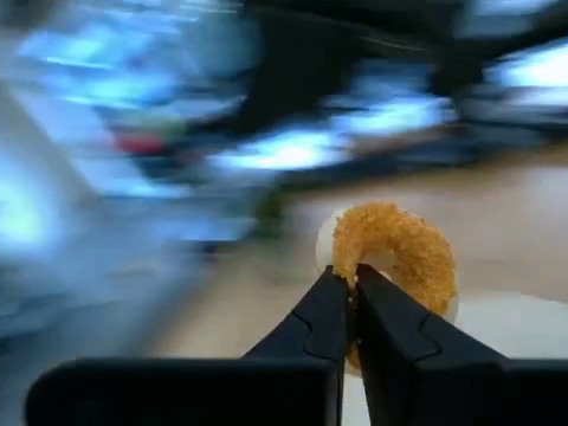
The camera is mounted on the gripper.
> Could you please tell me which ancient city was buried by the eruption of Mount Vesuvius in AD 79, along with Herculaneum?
Pompeii was buried by that eruption.
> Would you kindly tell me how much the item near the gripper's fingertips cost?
Sorry, the photo can't show its price.
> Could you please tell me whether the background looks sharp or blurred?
The background looks heavily blurred.
> What's the 3D distance the point at (405,346) to the orange mini donut at (394,251)?
5.0 cm
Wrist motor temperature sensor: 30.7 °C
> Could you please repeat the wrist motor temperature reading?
The wrist motor temperature reads 30.7 °C.
> Relative to the camera, is the point at (253,256) farther off than the point at (350,179)? Answer yes or no.
No
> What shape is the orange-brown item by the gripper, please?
Curved, like a ring.
> When you look at this picture and think about how far things are from the camera, which would you say is nearer, the point at (464,265) or the orange mini donut at (394,251)?
Pretty sure it's the orange mini donut at (394,251).
